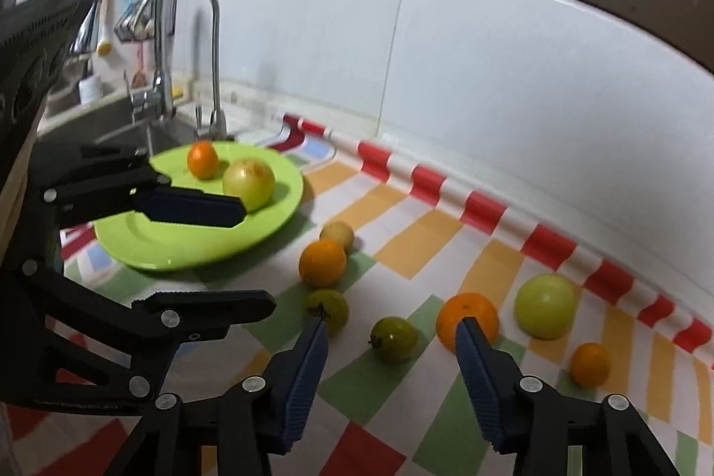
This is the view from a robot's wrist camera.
Question: If an object sitting exactly at the photo's centre swapped places with the lime green plate at (145, 244), which way would the lime green plate at (145, 244) move, left or right?
Answer: right

Question: With a gradient filter shading the lower part of the frame, which of the green fruit at (393, 338) or the large orange at (323, 262) receives heavier shading?
Answer: the green fruit

